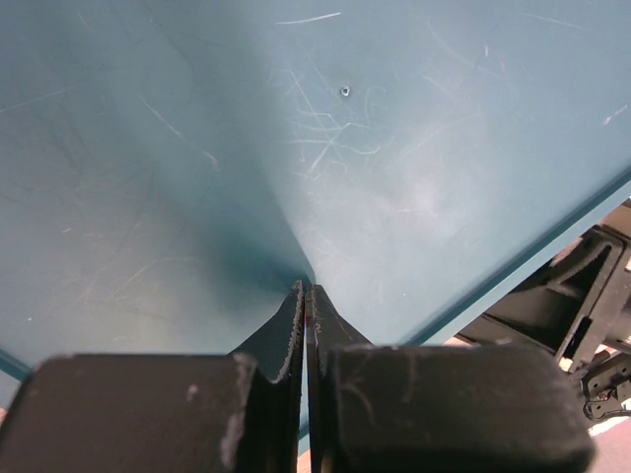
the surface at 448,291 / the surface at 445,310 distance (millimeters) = 10
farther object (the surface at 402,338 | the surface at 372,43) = surface at 402,338
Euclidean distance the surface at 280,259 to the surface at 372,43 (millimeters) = 80
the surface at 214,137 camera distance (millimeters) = 125
